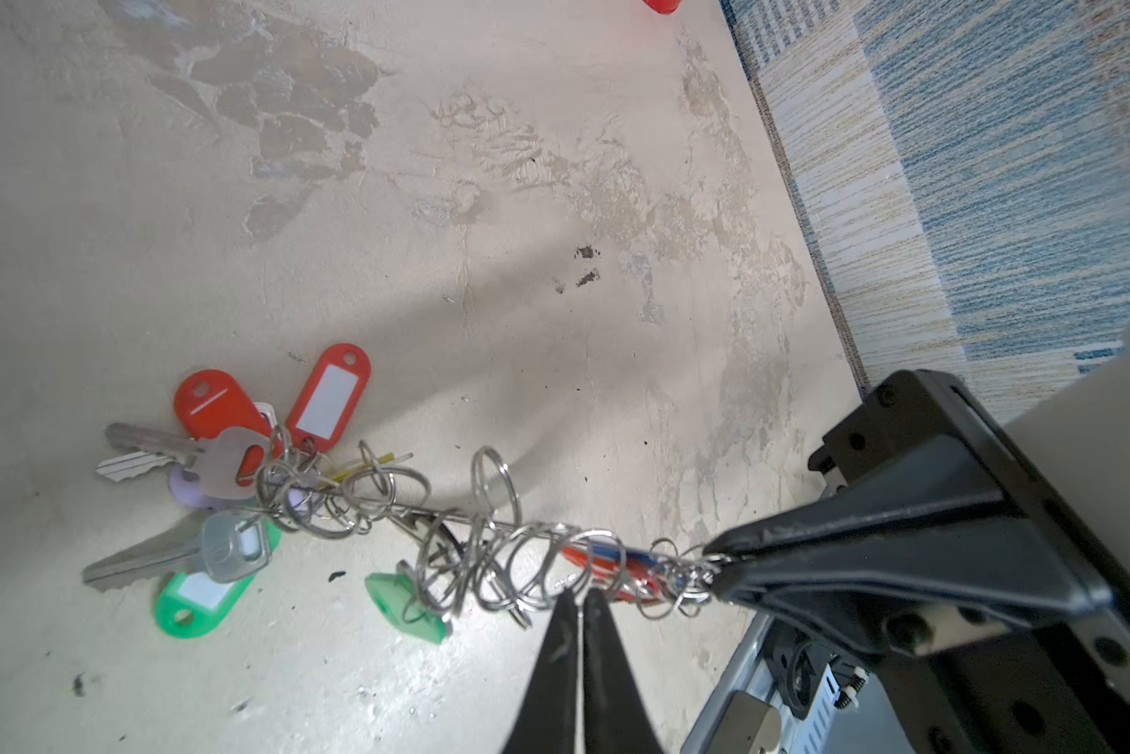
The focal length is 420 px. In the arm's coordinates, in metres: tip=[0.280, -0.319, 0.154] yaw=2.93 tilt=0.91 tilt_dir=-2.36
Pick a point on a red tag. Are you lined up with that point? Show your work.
Red tag: at (321, 413)
Spot straight below the gripper: (407, 543)
Offset right in the image ~ -0.044 m
Offset up in the image ~ 0.055 m
Image right, in the arm's axes = (cos(yaw), sin(yaw)) = (cos(2.93), sin(2.93)) = (-0.978, 0.210)
Image up, in the arm's axes = (-sin(yaw), cos(yaw)) = (-0.210, -0.978)
Move = offset right * image right + offset up * image up = -0.044 * (-0.978, 0.210) + 0.055 * (-0.210, -0.978) = (0.031, -0.063) m
Target = tip + move = (0.280, -0.319) + (0.031, -0.063) = (0.311, -0.382) m
Length of the move = sqrt(0.031**2 + (-0.063)**2) = 0.070 m
Lined up (within 0.02 m)? 0.070 >= 0.02, so no
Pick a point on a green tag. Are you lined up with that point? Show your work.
Green tag: at (195, 602)
Spot straight below the gripper: (407, 543)
Offset right in the image ~ -0.075 m
Offset up in the image ~ -0.013 m
Image right, in the arm's axes = (cos(yaw), sin(yaw)) = (cos(2.93), sin(2.93)) = (-0.978, 0.210)
Image up, in the arm's axes = (-sin(yaw), cos(yaw)) = (-0.210, -0.978)
Move = offset right * image right + offset up * image up = -0.075 * (-0.978, 0.210) + (-0.013) * (-0.210, -0.978) = (0.076, -0.003) m
Target = tip + move = (0.280, -0.319) + (0.076, -0.003) = (0.356, -0.322) m
Length of the move = sqrt(0.076**2 + (-0.003)**2) = 0.076 m
Lined up (within 0.02 m)? 0.076 >= 0.02, so no
